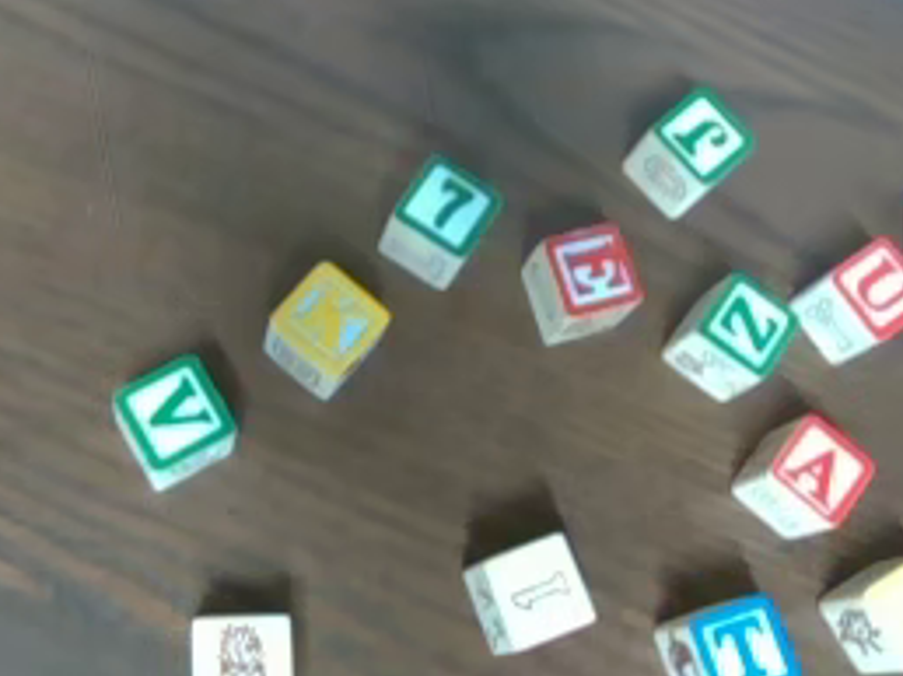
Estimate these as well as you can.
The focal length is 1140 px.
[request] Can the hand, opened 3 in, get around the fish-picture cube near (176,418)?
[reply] Yep
